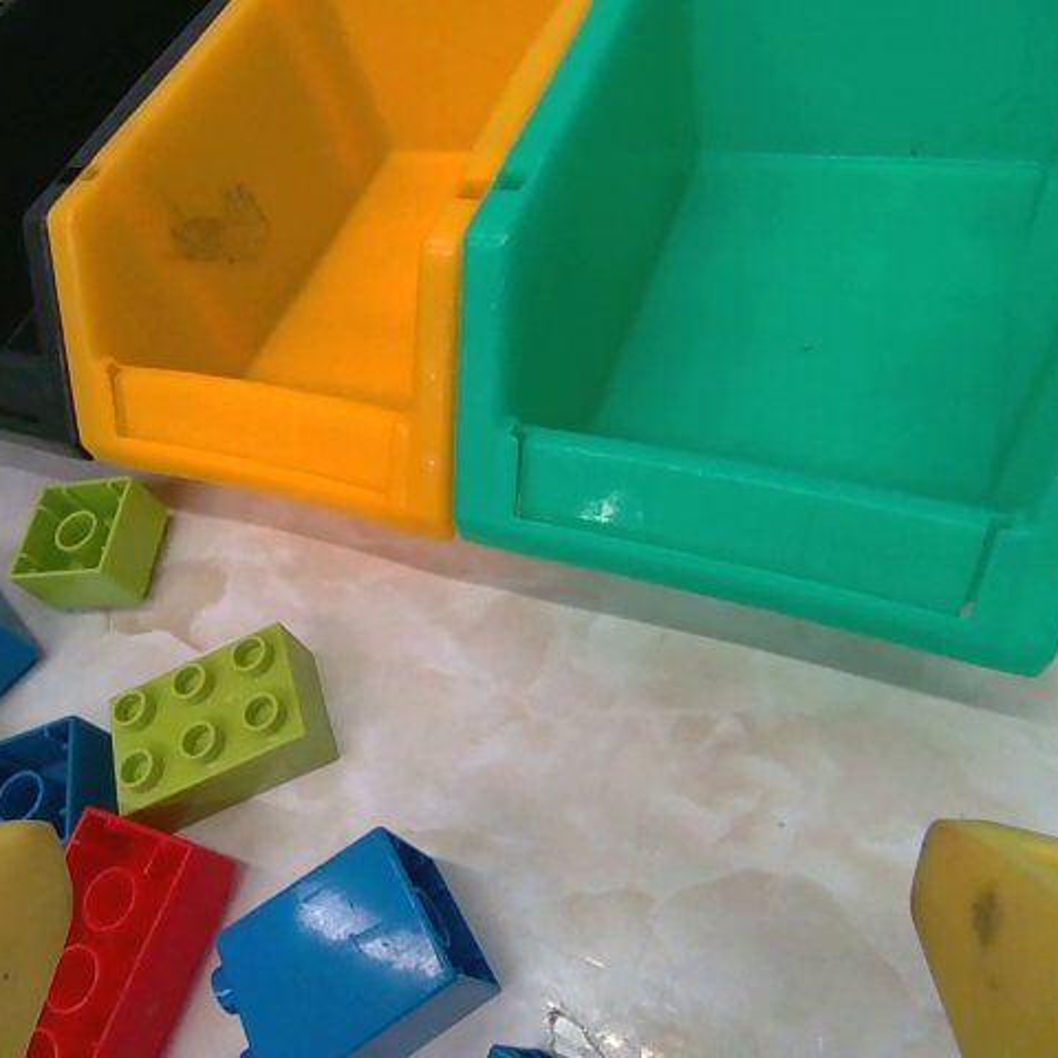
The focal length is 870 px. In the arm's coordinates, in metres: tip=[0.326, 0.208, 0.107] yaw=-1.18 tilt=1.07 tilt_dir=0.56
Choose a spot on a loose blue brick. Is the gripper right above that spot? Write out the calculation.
Loose blue brick: pixel (355, 959)
Spot straight below the gripper: (626, 979)
Gap right in the image: about -0.044 m
Gap up in the image: about 0.002 m
Image right, in the arm's axes = (cos(yaw), sin(yaw)) = (cos(-1.18), sin(-1.18)) = (0.381, -0.925)
Image up, in the arm's axes = (-sin(yaw), cos(yaw)) = (0.925, 0.381)
Move = gap right * image right + gap up * image up = -0.044 * (0.381, -0.925) + 0.002 * (0.925, 0.381) = (-0.015, 0.041) m
New position = tip + move = (0.326, 0.208) + (-0.015, 0.041) = (0.311, 0.249) m
Distance to move = sqrt((-0.015)^2 + 0.041^2) = 0.044 m
Lined up (within 0.02 m)? 0.044 >= 0.02, so no
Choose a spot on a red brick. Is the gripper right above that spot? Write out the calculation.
Red brick: pixel (124, 937)
Spot straight below the gripper: (626, 979)
Gap right in the image: about -0.101 m
Gap up in the image: about 0.009 m
Image right, in the arm's axes = (cos(yaw), sin(yaw)) = (cos(-1.18), sin(-1.18)) = (0.381, -0.925)
Image up, in the arm's axes = (-sin(yaw), cos(yaw)) = (0.925, 0.381)
Move = gap right * image right + gap up * image up = -0.101 * (0.381, -0.925) + 0.009 * (0.925, 0.381) = (-0.030, 0.097) m
New position = tip + move = (0.326, 0.208) + (-0.030, 0.097) = (0.296, 0.305) m
Distance to move = sqrt((-0.030)^2 + 0.097^2) = 0.102 m
Lined up (within 0.02 m)? 0.102 >= 0.02, so no
